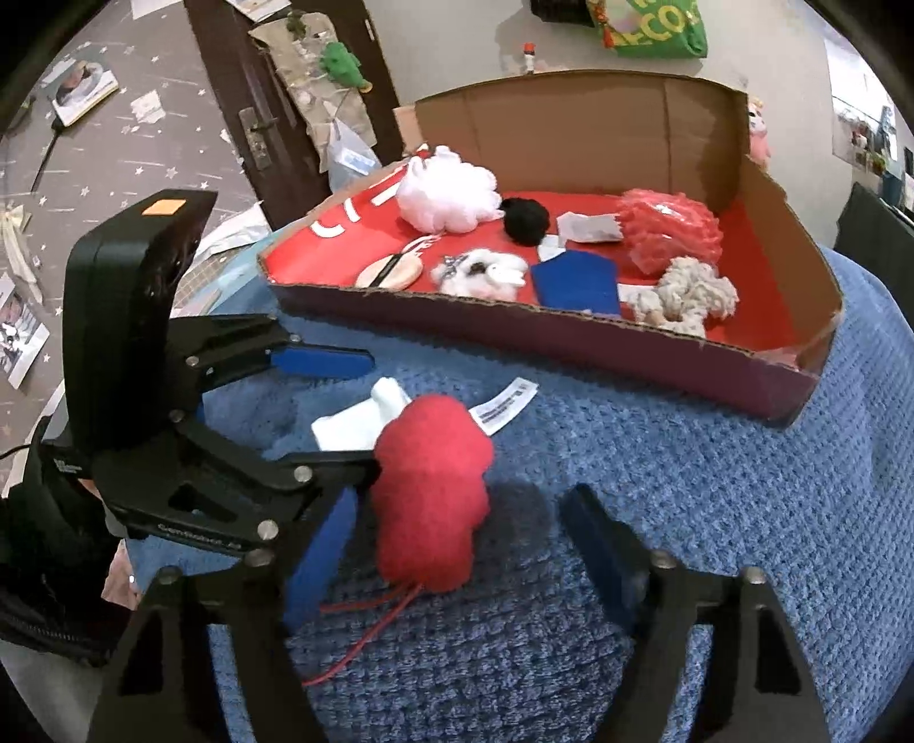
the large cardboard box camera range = 25 centimetres
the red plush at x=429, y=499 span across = 4 centimetres
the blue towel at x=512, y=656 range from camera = 9 centimetres
